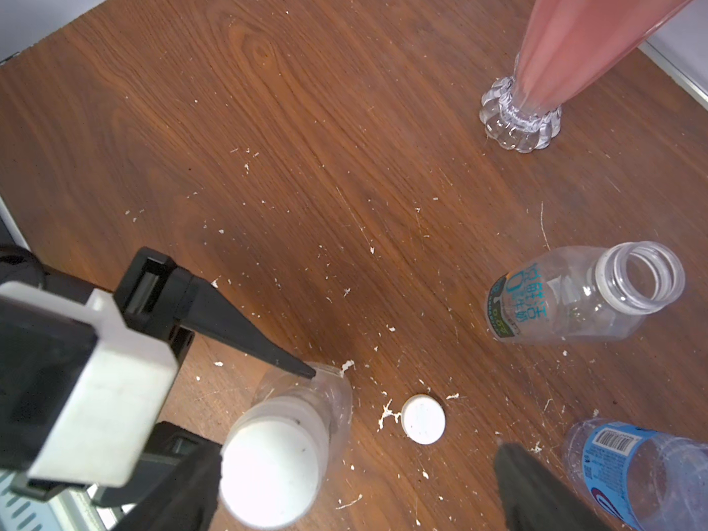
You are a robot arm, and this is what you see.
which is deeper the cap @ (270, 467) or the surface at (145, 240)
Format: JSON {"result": "surface at (145, 240)"}
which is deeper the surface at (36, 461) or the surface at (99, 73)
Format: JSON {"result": "surface at (99, 73)"}
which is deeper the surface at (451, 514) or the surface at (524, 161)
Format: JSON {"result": "surface at (524, 161)"}
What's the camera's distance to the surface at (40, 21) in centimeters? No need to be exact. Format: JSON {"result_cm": 42}
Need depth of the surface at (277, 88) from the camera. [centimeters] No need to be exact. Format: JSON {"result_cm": 41}
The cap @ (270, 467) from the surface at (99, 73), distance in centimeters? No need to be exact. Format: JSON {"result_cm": 49}
